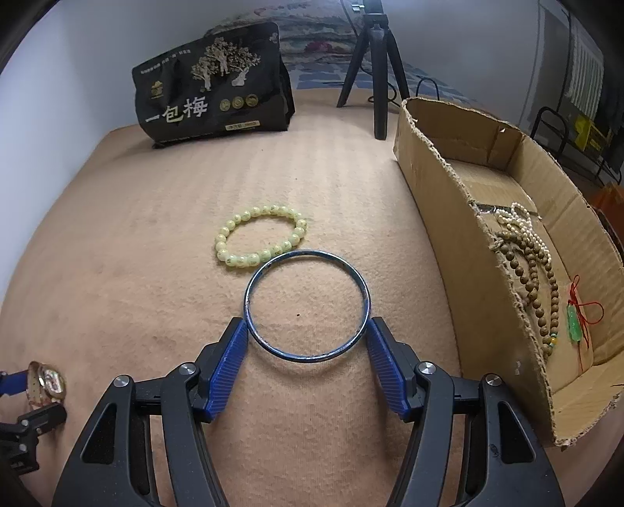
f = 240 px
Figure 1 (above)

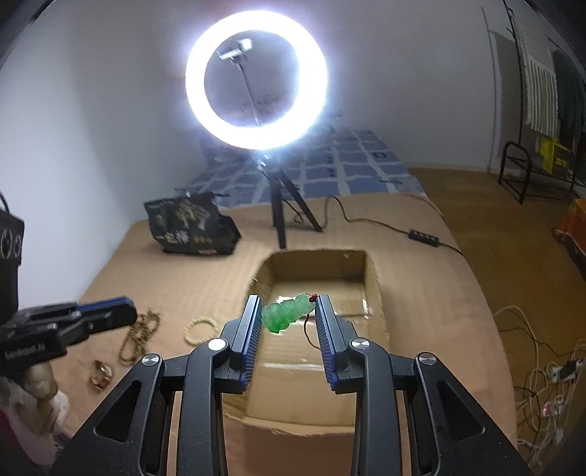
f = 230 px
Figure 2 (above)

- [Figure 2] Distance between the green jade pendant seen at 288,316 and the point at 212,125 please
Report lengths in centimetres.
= 38.5
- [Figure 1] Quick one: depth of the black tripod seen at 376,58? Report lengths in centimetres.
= 20.7
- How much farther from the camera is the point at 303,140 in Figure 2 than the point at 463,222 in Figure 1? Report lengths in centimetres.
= 99.1
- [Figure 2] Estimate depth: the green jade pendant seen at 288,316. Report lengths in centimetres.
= 12.4
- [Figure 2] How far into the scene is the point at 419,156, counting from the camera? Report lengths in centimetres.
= 142.3
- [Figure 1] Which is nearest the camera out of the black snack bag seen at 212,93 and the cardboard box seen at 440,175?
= cardboard box
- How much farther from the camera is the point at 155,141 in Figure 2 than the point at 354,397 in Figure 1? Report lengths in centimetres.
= 68.0
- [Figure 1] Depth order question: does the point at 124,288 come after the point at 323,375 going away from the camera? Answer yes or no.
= Yes.
